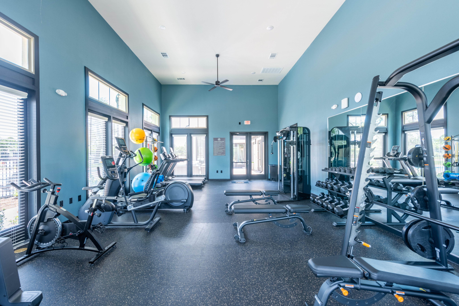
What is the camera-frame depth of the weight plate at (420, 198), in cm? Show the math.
Edge pixels: (420, 185), (424, 211)
True size parallel to the image plane ≈ 26.0 cm
Apparent size = √((424 - 420)² + (211 - 185)²) = 26 px
Focal length ≈ 180 px
Distance = focal length · true size / apparent size = 180 · 26.0 / 26 = 180.0 cm
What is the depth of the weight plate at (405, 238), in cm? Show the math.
Edge pixels: (419, 218), (411, 250)
True size parallel to the image plane ≈ 30.4 cm
Apparent size = √((419 - 411)² + (250 - 218)²) = 33 px
Distance = focal length · true size / apparent size = 180 · 30.4 / 33 = 165.8 cm
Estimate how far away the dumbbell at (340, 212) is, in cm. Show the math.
Edge pixels: (333, 209), (348, 209)
True size parallel to the image plane ≈ 23.1 cm
Apparent size = 348 - 333 = 15 px
Distance = focal length · true size / apparent size = 180 · 23.1 / 15 = 277.2 cm
